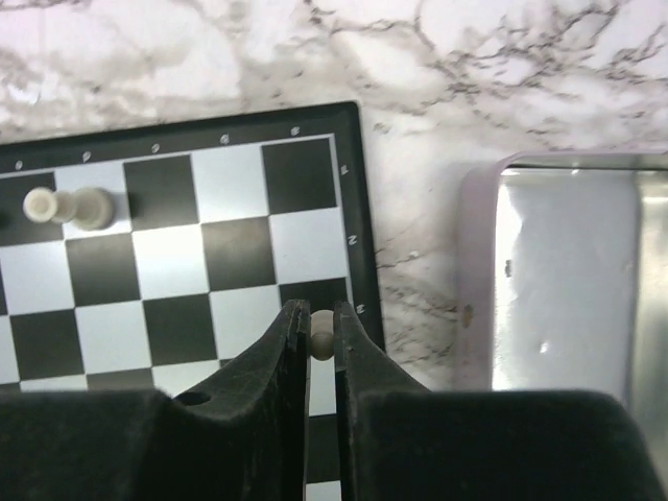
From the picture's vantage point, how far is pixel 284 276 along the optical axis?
0.681 feet

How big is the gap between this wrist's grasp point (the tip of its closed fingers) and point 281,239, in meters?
0.066

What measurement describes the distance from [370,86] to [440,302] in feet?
0.364

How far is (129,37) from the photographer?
219mm

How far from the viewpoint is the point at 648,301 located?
22.1 centimetres

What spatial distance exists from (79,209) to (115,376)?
0.079m

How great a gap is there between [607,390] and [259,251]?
0.186 meters

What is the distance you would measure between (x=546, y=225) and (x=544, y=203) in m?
0.011

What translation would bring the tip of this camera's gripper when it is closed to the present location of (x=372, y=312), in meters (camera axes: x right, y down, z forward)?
(0.021, 0.009, 0.060)

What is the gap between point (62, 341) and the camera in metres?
0.210

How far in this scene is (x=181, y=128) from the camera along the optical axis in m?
0.205

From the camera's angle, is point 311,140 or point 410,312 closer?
point 311,140

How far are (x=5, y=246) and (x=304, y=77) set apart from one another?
16.0 centimetres

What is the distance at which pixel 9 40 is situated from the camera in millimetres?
220

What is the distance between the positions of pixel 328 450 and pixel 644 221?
18.9 centimetres

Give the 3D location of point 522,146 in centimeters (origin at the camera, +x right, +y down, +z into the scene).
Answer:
(9.2, -5.1, 21.9)

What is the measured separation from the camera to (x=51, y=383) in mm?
212

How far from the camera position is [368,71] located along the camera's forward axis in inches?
8.59

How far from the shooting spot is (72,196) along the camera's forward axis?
0.602 feet

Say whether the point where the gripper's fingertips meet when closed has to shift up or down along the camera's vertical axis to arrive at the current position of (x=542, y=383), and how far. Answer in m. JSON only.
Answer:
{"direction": "down", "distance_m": 0.047}

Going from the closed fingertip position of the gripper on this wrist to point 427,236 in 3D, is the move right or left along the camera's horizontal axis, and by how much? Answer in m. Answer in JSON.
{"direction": "right", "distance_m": 0.050}

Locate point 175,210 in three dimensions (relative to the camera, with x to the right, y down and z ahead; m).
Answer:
(-0.072, -0.018, 0.206)

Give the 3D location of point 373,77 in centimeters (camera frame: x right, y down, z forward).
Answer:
(1.9, -8.3, 21.8)
